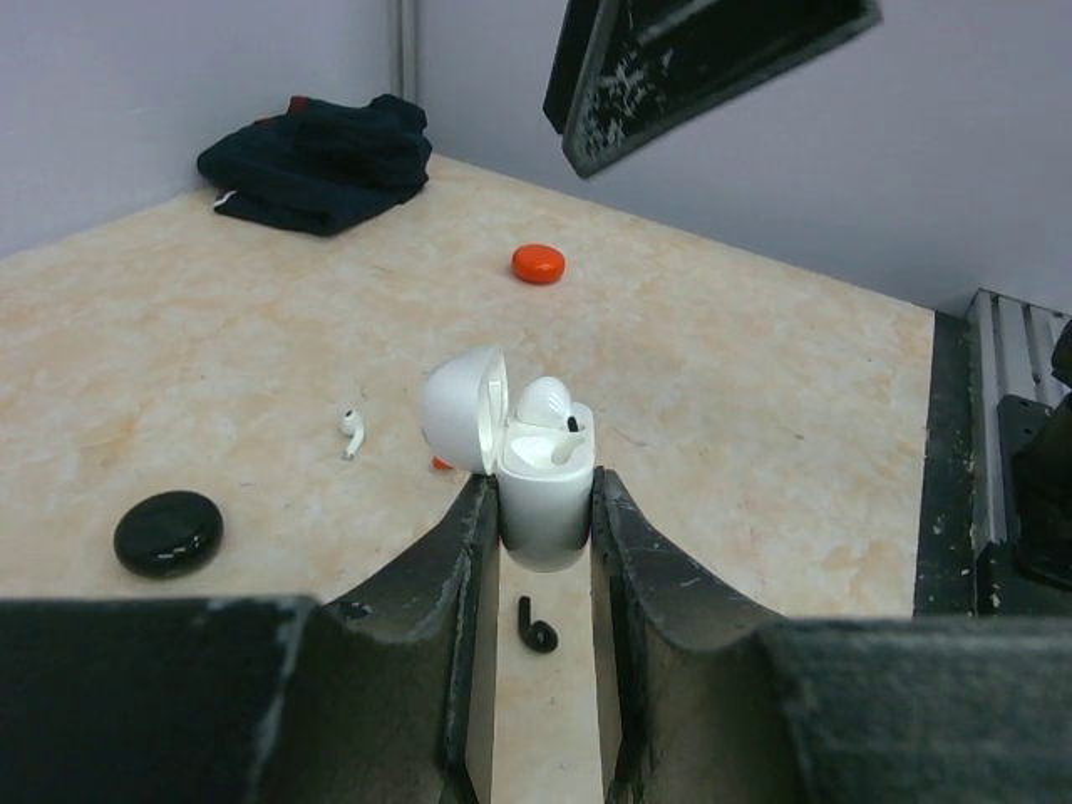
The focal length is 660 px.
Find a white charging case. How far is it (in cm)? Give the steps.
Location: (541, 461)
Edges: (456, 357), (587, 531)
Span in pixels = √((587 − 456)² + (531 − 357)²) = 218 px
Real span ≈ 4.5 cm
Depth = focal length × real span / span in pixels = 660 × 4.5 / 218 = 13.6 cm
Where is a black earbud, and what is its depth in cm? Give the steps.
Location: (538, 635)
Edges: (518, 610), (550, 651)
Span in pixels = √((550 − 518)² + (651 − 610)²) = 52 px
Real span ≈ 2.6 cm
Depth = focal length × real span / span in pixels = 660 × 2.6 / 52 = 33.0 cm
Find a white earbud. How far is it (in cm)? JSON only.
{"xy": [352, 426], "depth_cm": 40.9}
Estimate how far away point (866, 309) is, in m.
0.629
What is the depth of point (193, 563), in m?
0.320
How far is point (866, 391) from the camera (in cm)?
52.1
